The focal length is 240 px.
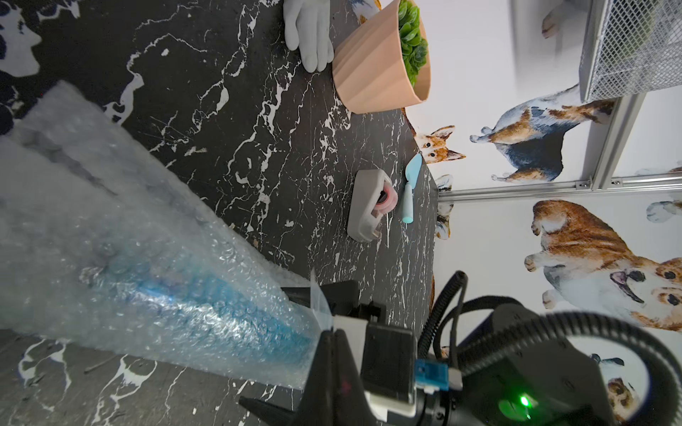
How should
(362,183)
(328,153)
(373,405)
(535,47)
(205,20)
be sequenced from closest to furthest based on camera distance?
(373,405)
(205,20)
(328,153)
(362,183)
(535,47)

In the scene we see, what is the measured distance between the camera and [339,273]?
377mm

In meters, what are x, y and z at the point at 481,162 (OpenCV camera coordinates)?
(0.459, -0.134, 0.734)

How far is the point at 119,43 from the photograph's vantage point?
17.7 centimetres

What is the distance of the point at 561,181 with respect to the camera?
707 millimetres

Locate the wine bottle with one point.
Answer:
[222, 313]

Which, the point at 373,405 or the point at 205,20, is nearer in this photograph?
the point at 373,405

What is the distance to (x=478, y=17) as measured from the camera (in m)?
0.448

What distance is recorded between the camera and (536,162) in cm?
67.5

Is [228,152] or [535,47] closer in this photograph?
[228,152]

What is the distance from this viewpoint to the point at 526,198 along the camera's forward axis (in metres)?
0.765

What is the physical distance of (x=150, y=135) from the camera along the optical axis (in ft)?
0.624

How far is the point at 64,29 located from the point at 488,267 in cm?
93.0

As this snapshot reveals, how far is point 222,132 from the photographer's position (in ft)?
0.776

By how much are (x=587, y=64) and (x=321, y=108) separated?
421 mm

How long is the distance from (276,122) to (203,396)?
27.1cm

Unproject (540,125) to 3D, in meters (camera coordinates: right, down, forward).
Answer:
(0.510, -0.190, 0.583)

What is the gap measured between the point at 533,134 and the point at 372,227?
21.02 inches
